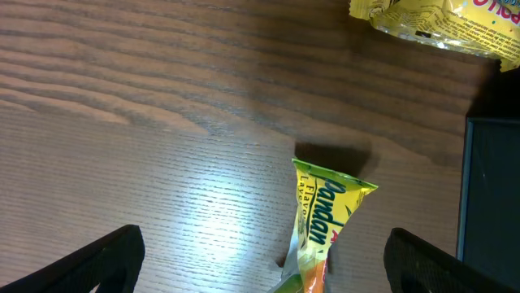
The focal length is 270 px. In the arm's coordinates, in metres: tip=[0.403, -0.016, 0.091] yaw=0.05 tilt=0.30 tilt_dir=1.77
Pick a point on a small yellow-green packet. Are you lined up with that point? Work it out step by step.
Small yellow-green packet: pixel (470, 27)
Going straight down, the gripper lands at: (266, 170)
Error right in the picture ≈ 0.116 m
Error up in the picture ≈ 0.093 m
Picture right, in the arm's axes = (cos(yaw), sin(yaw)) = (cos(0.05), sin(0.05)) = (0.999, 0.050)
Picture up, in the arm's axes = (-sin(yaw), cos(yaw)) = (-0.050, 0.999)
Move = error right · picture right + error up · picture up = 0.116 · (0.999, 0.050) + 0.093 · (-0.050, 0.999) = (0.111, 0.099) m
Goal = tip + move = (0.403, -0.016) + (0.111, 0.099) = (0.514, 0.083) m
Length of the move = √(0.111² + 0.099²) = 0.149 m
Lined up (within 0.02 m)? 0.149 ≥ 0.02, so no
